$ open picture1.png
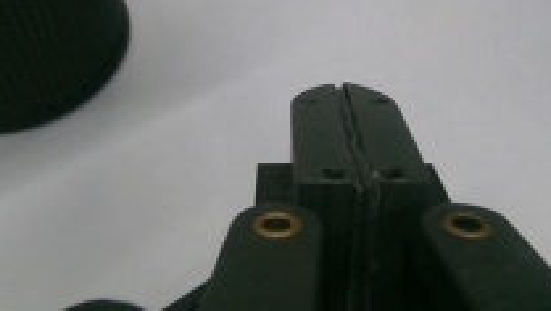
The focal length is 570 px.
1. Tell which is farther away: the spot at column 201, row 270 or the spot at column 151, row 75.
spot at column 151, row 75
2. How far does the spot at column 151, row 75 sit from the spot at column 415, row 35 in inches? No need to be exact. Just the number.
4
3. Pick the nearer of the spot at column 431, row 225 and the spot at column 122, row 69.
spot at column 431, row 225
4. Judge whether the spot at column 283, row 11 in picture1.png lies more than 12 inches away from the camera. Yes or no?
no
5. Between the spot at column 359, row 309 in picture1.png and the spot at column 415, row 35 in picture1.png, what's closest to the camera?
spot at column 359, row 309 in picture1.png
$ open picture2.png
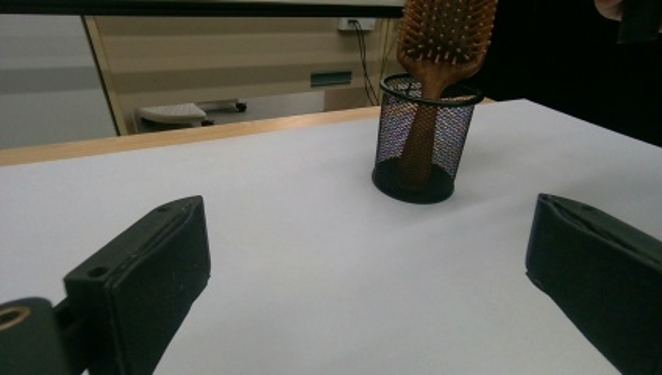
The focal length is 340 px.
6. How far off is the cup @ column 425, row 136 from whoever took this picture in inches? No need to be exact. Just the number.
11
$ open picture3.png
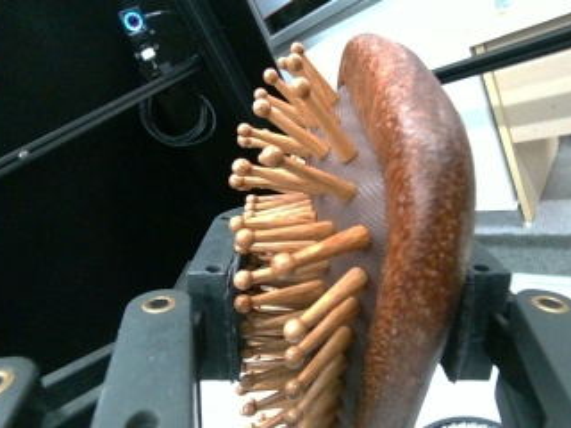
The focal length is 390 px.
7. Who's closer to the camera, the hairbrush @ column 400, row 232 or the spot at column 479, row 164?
hairbrush @ column 400, row 232
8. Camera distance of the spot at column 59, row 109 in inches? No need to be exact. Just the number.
45
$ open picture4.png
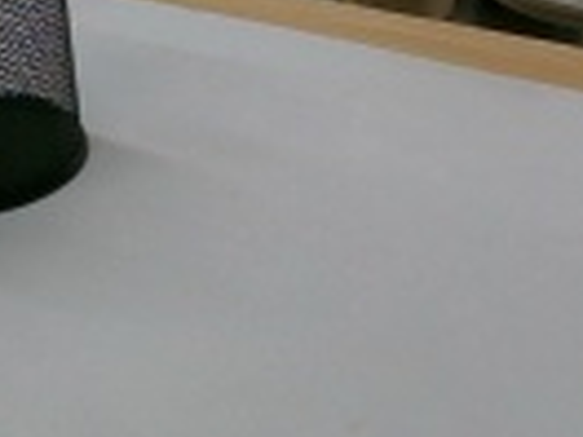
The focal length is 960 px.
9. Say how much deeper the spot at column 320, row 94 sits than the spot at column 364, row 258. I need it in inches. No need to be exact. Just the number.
4
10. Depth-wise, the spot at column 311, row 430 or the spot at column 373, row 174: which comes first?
spot at column 311, row 430
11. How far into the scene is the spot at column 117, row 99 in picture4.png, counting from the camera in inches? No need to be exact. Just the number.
16
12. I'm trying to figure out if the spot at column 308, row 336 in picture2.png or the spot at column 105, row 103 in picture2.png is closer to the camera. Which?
spot at column 308, row 336 in picture2.png
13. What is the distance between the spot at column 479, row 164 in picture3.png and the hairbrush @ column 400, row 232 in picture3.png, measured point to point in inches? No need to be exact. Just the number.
58
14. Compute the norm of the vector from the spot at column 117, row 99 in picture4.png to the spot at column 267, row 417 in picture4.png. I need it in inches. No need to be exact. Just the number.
8
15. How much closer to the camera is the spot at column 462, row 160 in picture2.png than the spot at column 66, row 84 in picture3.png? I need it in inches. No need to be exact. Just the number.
29
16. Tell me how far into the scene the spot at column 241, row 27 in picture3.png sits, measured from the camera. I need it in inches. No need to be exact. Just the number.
52
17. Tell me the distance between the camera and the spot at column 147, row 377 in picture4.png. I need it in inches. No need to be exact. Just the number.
10
